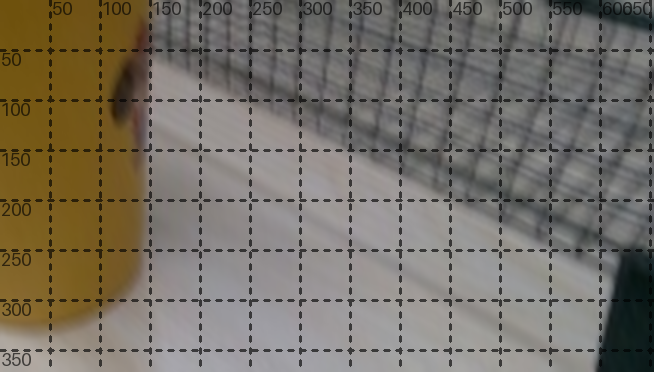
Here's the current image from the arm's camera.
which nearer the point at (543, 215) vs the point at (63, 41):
The point at (63, 41).
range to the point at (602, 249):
23.6 centimetres.
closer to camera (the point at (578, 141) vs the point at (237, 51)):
The point at (578, 141).
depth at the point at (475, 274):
21.9 centimetres.
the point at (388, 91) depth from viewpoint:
31.6 centimetres.
